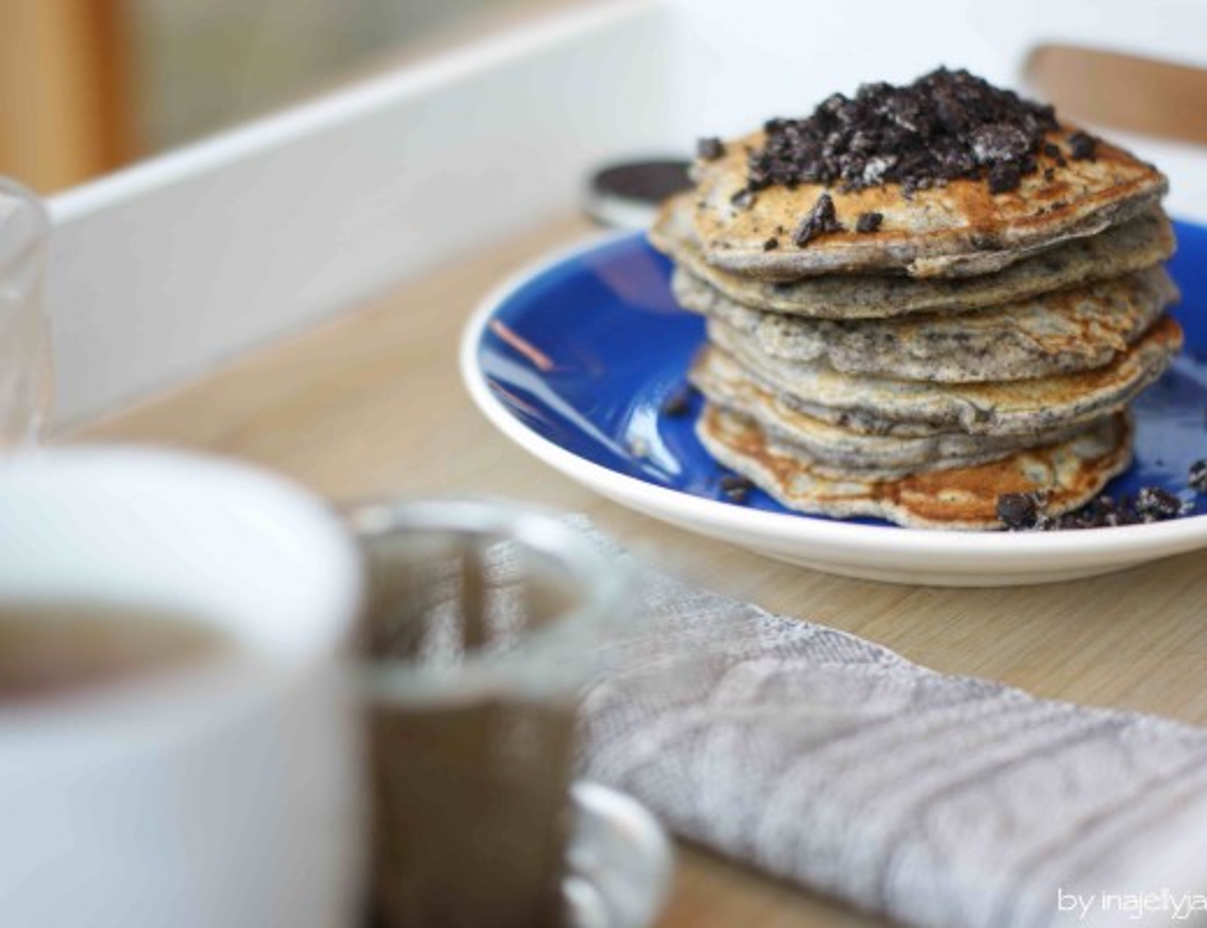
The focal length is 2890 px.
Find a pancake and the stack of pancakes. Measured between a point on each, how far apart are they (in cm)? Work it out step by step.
Pancake: at (929, 291), depth ≈ 62.8 cm
Stack of pancakes: at (927, 328), depth ≈ 63.5 cm
Gap across the image ≈ 0.8 cm
Depth gap = 63.5 − 62.8 = 0.7 cm
Straight-line distance = √(gap across the image² + depth gap²) = √(0.8² + 0.7²) = 1.1 cm
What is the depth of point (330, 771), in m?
0.446
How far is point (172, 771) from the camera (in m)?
0.426
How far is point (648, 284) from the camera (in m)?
0.768
